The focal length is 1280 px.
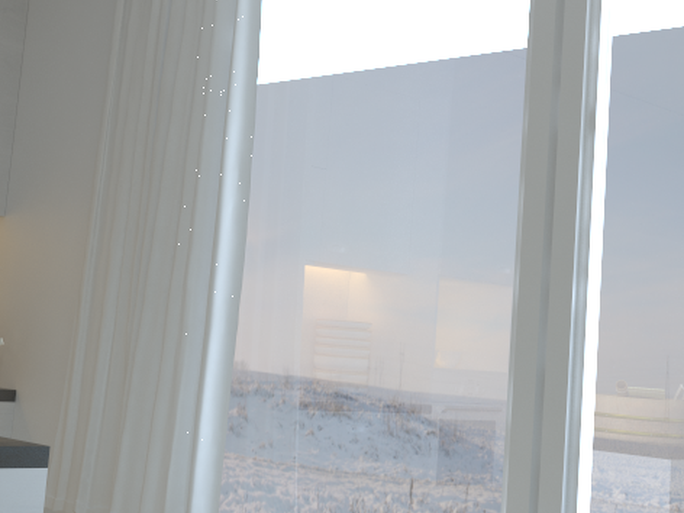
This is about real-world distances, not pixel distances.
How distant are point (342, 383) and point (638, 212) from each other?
988mm

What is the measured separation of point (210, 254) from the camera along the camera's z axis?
3.70 m

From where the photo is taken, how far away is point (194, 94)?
12.3 feet

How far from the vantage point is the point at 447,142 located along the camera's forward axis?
3.29m

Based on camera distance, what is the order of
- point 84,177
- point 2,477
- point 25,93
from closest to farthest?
1. point 2,477
2. point 84,177
3. point 25,93

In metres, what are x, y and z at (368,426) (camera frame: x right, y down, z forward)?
(0.07, 0.44, 3.38)

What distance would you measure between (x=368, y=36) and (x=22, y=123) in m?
1.62

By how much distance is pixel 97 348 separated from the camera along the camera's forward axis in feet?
12.9

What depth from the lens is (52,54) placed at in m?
4.50

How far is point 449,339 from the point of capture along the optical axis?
322cm

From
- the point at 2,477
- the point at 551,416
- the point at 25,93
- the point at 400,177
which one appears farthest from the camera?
the point at 25,93

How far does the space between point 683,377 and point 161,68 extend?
6.31 feet

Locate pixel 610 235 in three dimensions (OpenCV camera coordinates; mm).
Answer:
(611, -49, 2922)

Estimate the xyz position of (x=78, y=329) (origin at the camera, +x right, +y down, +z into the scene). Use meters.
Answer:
(-0.83, 0.23, 4.05)

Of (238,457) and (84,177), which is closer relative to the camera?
(238,457)

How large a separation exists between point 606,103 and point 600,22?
194 mm

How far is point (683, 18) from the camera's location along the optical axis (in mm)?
2843

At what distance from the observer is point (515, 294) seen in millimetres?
3076

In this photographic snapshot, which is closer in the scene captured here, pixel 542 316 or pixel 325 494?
pixel 542 316

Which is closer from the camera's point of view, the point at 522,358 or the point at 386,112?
the point at 522,358

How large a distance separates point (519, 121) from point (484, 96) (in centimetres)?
13

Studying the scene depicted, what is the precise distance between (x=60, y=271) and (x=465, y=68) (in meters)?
1.72

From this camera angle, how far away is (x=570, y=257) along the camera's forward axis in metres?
2.96
